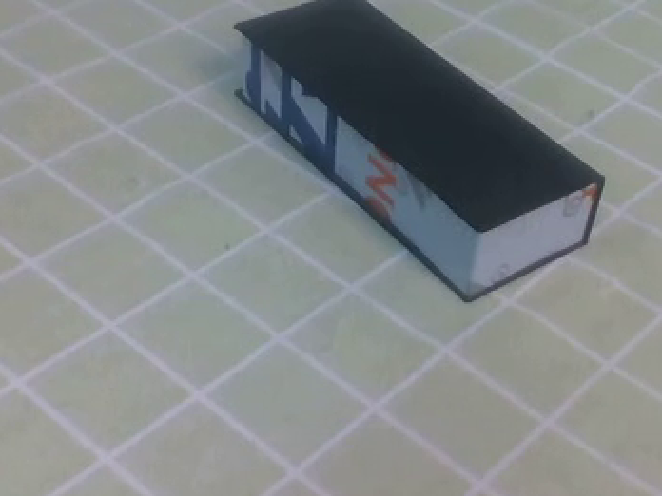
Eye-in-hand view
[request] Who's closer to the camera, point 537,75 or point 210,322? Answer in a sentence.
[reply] The nearer one is point 210,322.
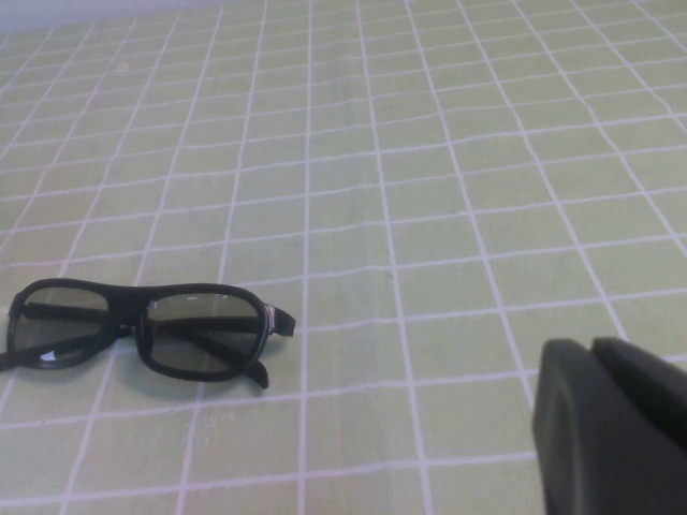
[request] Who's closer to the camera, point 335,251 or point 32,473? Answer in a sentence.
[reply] The nearer one is point 32,473.
